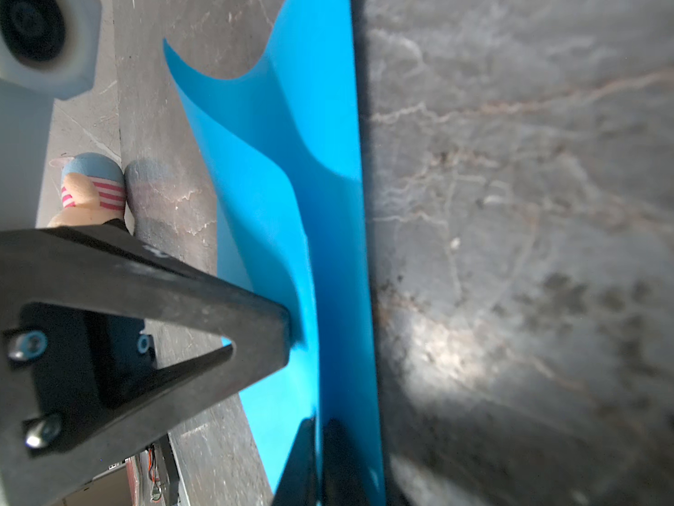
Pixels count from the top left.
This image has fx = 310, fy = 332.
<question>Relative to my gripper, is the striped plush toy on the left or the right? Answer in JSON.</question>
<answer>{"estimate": "left"}</answer>
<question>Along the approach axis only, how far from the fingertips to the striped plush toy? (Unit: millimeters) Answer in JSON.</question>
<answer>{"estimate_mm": 329}</answer>
